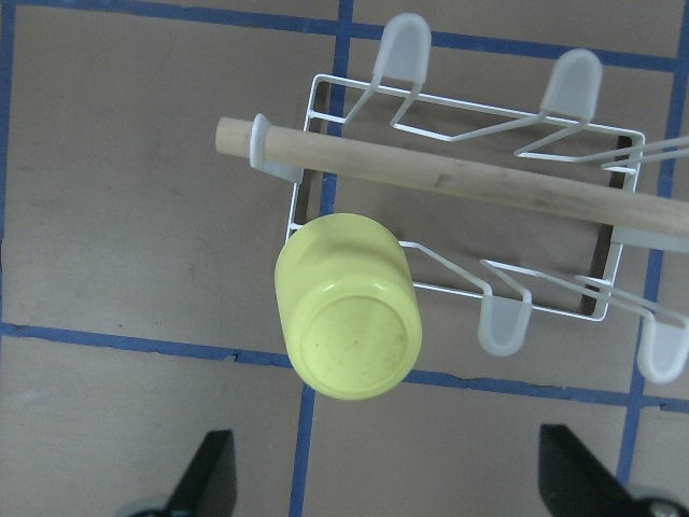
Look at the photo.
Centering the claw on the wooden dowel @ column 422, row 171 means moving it 0.6 in to the right and 3.5 in up.
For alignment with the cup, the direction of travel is left.
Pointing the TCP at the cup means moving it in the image up.
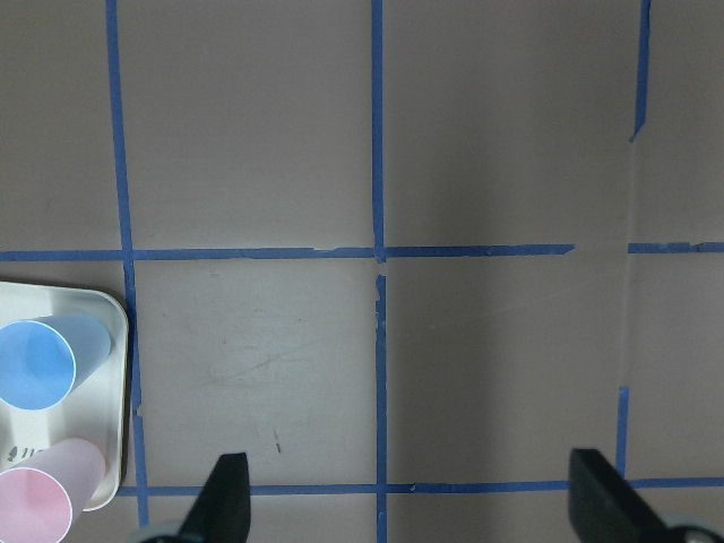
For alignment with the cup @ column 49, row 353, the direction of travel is left.
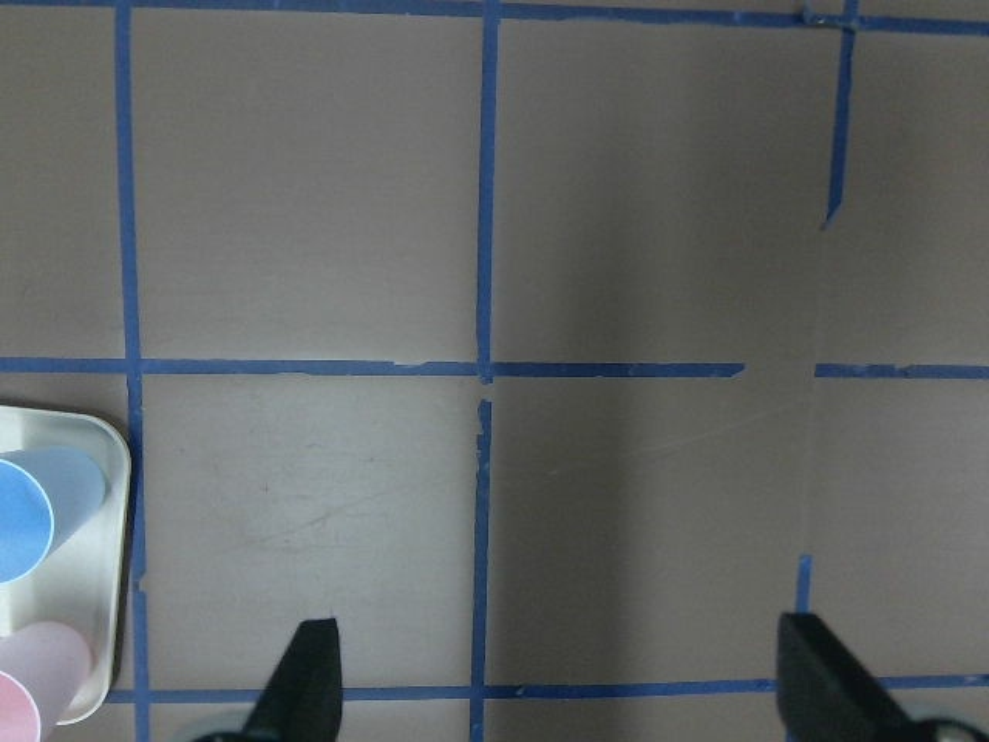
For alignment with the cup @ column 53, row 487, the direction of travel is left.
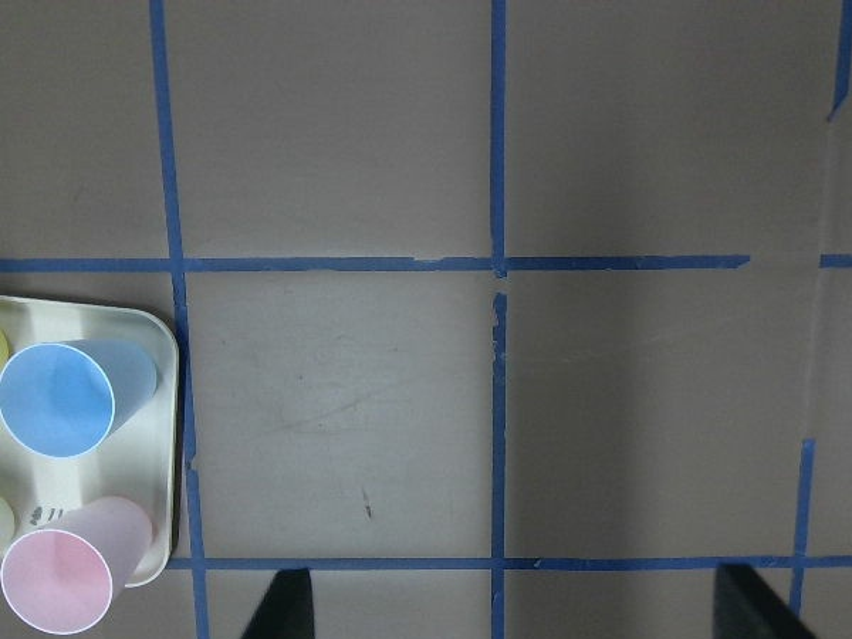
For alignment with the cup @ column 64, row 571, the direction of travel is left.
